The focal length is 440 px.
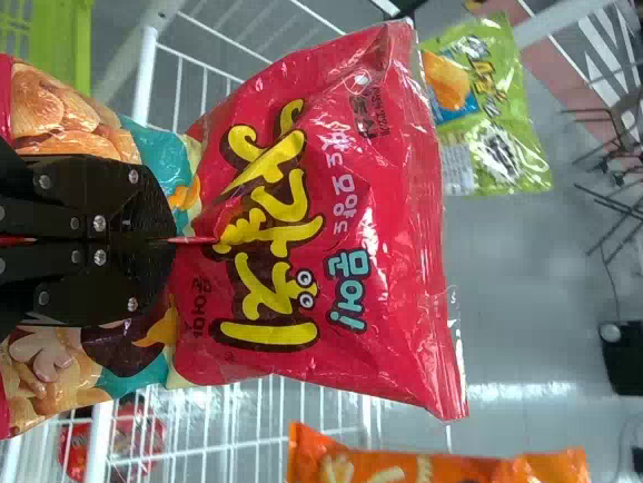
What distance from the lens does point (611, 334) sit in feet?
11.148

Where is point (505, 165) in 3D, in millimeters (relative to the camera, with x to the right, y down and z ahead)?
(160, -66, 378)

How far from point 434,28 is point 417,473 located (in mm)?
2881

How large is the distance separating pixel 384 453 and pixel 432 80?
12.41 inches

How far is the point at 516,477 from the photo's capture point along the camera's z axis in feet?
0.999

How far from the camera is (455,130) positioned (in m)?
0.378

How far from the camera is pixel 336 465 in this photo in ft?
1.143

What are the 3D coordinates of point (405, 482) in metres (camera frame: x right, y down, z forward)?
(0.062, 0.178, 0.322)

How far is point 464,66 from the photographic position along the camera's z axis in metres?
0.380

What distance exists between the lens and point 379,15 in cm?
227.6

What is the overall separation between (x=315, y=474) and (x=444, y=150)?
0.955 feet

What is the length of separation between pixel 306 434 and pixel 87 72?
1.305 ft

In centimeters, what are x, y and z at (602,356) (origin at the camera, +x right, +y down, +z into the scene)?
(215.9, 88.8, 333.9)

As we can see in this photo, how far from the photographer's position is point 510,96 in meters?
0.379

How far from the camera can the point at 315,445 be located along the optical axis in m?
0.373

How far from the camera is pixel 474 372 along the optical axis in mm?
2387
